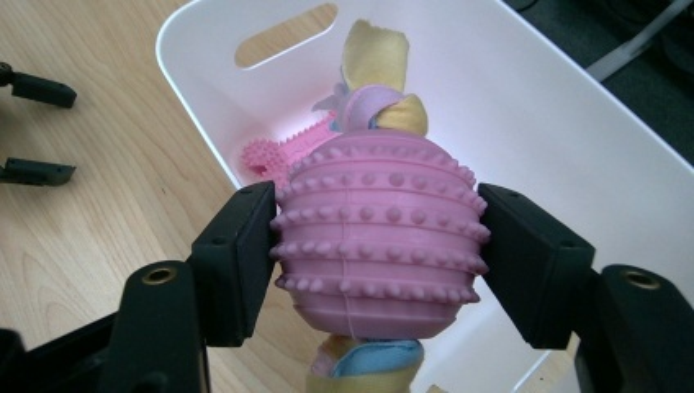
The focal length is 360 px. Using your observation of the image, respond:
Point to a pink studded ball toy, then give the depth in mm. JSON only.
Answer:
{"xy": [380, 238], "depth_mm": 73}

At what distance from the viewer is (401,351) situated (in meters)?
0.075

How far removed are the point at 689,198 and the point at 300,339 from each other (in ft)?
0.808

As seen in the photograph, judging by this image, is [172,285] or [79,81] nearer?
[172,285]

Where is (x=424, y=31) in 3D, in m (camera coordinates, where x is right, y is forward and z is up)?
(0.057, 0.257, 0.119)

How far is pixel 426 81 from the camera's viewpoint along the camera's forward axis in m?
0.283

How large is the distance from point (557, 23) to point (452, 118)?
1.440 meters

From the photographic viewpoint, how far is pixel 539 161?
0.239 m

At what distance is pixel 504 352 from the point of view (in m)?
0.222

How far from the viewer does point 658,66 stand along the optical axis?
4.334 feet

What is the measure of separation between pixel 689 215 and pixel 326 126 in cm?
22.9

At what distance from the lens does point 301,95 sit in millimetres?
304

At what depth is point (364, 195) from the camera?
0.076 metres

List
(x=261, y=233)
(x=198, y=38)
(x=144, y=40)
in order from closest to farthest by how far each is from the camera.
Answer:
(x=261, y=233) < (x=198, y=38) < (x=144, y=40)

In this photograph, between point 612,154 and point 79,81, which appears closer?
point 612,154

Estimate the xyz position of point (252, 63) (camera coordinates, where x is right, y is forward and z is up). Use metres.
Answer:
(-0.094, 0.356, 0.133)

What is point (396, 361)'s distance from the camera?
7.4cm
